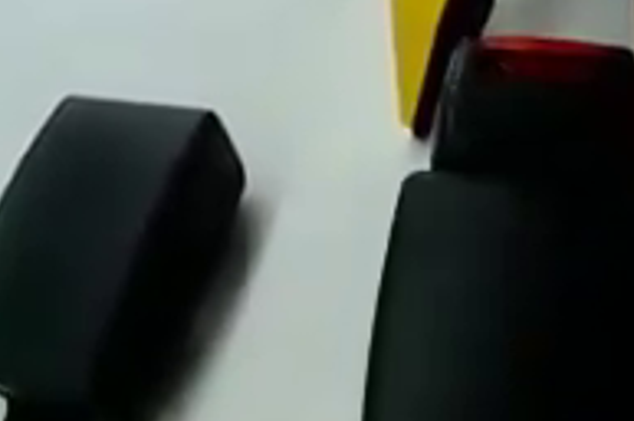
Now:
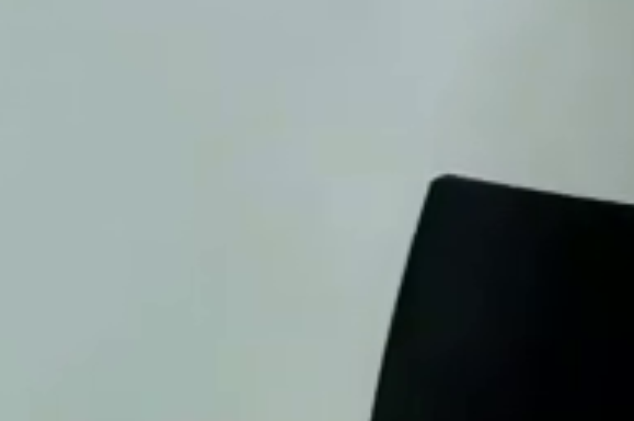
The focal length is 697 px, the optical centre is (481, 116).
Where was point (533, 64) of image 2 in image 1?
[231, 25]
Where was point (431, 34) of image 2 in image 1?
[160, 10]
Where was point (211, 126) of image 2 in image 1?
out of view
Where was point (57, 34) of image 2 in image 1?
out of view
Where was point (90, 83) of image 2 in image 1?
out of view
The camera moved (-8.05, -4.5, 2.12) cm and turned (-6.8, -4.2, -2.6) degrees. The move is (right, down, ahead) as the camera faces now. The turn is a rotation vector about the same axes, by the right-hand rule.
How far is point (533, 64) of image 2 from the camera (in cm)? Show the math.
In image 1: (231, 25)
Lens distortion: too large to triangulate
Estimated depth ≈ 20.0 cm
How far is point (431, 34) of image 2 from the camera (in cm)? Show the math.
In image 1: (160, 10)
Lens distortion: too large to triangulate
Estimated depth ≈ 20.8 cm
